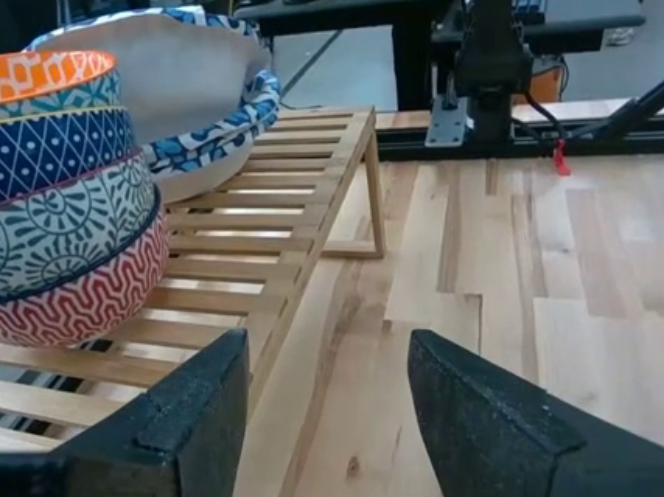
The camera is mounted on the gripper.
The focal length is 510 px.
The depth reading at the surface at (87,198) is eight inches.
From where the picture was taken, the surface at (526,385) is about three inches away.
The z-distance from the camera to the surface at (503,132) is twenty-eight inches.
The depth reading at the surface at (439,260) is twenty-two inches.
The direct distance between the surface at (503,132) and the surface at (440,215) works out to seven inches.
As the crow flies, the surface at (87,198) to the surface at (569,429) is eight inches.
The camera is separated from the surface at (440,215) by twenty-five inches.
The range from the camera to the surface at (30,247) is eight inches.
